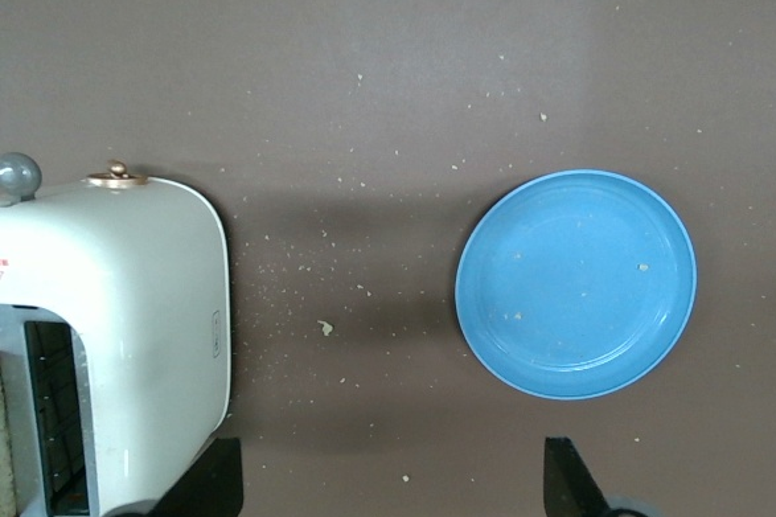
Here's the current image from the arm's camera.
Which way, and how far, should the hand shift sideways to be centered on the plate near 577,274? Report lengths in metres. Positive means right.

0.14

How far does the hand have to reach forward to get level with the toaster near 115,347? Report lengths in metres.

0.12

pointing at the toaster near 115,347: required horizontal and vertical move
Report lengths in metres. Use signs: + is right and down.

[-0.16, 0.00]

